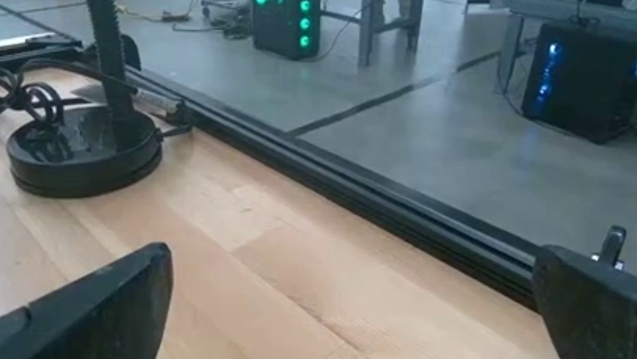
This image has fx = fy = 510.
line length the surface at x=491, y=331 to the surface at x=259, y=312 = 0.14 meters
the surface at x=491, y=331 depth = 0.30 meters
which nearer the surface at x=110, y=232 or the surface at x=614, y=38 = the surface at x=110, y=232
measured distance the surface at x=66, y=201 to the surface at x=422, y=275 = 0.29 meters
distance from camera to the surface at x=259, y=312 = 0.30 meters
